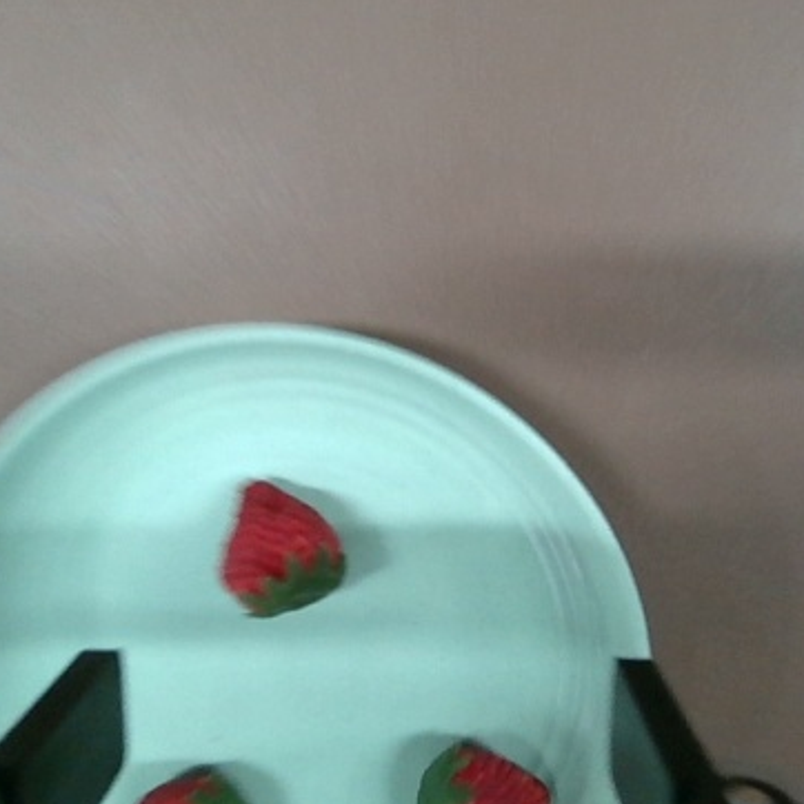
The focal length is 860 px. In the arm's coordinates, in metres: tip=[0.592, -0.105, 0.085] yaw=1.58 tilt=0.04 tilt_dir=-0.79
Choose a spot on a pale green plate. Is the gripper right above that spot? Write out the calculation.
Pale green plate: pixel (438, 509)
Spot straight below the gripper: (395, 569)
Gap right in the picture ≈ 0.013 m
Gap up in the picture ≈ 0.018 m
Picture right, in the arm's axes = (cos(yaw), sin(yaw)) = (cos(1.58), sin(1.58)) = (-0.009, 1.000)
Picture up, in the arm's axes = (-sin(yaw), cos(yaw)) = (-1.000, -0.009)
Move = gap right × picture right + gap up × picture up = 0.013 × (-0.009, 1.000) + 0.018 × (-1.000, -0.009) = (-0.018, 0.013) m
Goal = tip + move = (0.592, -0.105) + (-0.018, 0.013) = (0.574, -0.092) m
Length of the move = √((-0.018)² + 0.013²) = 0.022 m
Lined up (within 0.02 m)? 0.022 ≥ 0.02, so no
